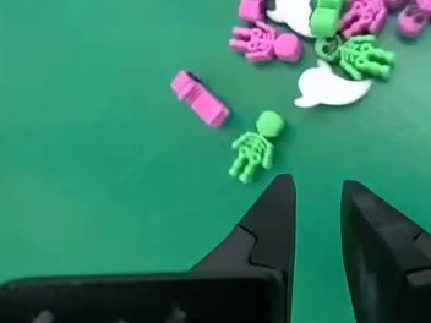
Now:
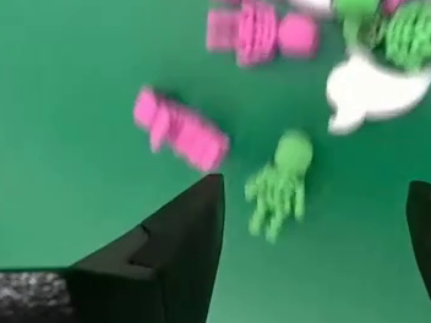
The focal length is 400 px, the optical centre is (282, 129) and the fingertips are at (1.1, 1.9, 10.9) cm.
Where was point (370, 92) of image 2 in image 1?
[326, 86]
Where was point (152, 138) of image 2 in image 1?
[178, 99]
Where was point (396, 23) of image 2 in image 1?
[346, 46]
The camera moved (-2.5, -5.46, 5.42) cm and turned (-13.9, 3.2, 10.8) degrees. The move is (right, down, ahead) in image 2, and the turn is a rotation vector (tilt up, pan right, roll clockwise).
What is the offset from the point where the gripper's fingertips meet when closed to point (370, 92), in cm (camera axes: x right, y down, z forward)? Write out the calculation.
Same point in image 1: (326, 86)
Lens distortion: small
With the camera's turn undone = (326, 86) rotated by (13.9, -3.2, -10.8) degrees = (287, -22)
Parallax in y = -22 - 92 = -114 px
Pixels from centre = -22 - 129 = -151 px
Depth = (focal length * move down - pixels from centre * move ahead) / parallax = (400 * (-5.46) - (-151) * 5.42) / (-114) = (-2184 - (-818.42)) / (-114) = -1365.58 / (-114) = 12.0 cm
Right of the camera = (x - centre x) * depth / focal length = (370 - 282) * 12.0 / 400 = 2.6 cm
Down from the camera = (y - centre y) * depth / focal length = (92 - 129) * 12.0 / 400 = -1.1 cm
Offset = (right, down, depth) - fingertips = (2.6, -1.1, 12.0) - (1.1, 1.9, 10.9) = (1.5, -3.0, 1.1) cm
Would the fingertips close on that exact spot? no
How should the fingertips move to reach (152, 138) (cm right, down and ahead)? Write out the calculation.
Same point in image 1: (178, 99)
Lens distortion: small
With the camera's turn undone = (178, 99) rotated by (13.9, -3.2, -10.8) degrees = (135, 21)
Parallax in y = 21 - 138 = -117 px
Pixels from centre = 21 - 129 = -108 px
Depth = (focal length * move down - pixels from centre * move ahead) / parallax = (400 * (-5.46) - (-108) * 5.42) / (-117) = (-2184 - (-585.36)) / (-117) = -1598.64 / (-117) = 13.7 cm
Right of the camera = (x - centre x) * depth / focal length = (152 - 282) * 13.7 / 400 = -4.5 cm
Down from the camera = (y - centre y) * depth / focal length = (138 - 129) * 13.7 / 400 = 0.3 cm
Offset = (right, down, depth) - fingertips = (-4.5, 0.3, 13.7) - (1.1, 1.9, 10.9) = (-5.6, -1.6, 2.8) cm
Would the fingertips close on that exact spot? no
